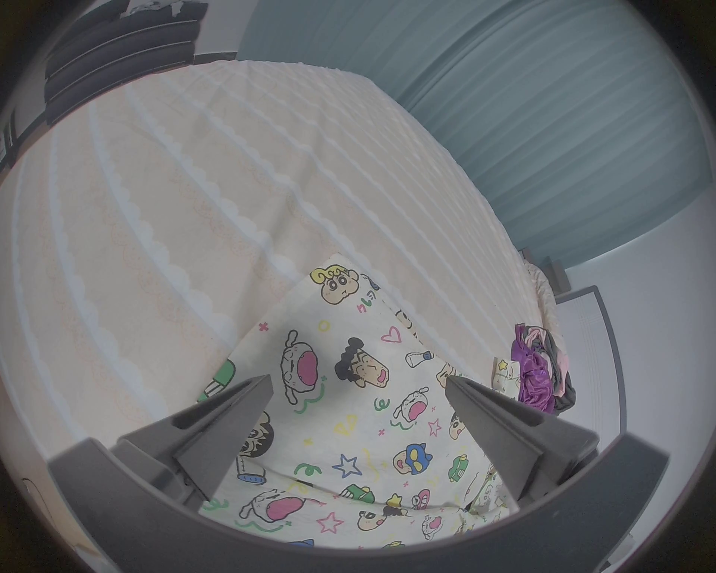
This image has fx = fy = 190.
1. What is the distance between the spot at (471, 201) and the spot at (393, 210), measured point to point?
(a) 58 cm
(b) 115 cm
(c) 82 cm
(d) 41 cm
(a) 58 cm
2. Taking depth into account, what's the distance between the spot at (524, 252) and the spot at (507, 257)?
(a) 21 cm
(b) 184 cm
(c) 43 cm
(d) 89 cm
(d) 89 cm
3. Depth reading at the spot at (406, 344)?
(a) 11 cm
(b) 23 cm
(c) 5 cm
(b) 23 cm
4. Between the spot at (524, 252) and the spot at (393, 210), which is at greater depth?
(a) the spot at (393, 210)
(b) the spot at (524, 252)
(b) the spot at (524, 252)
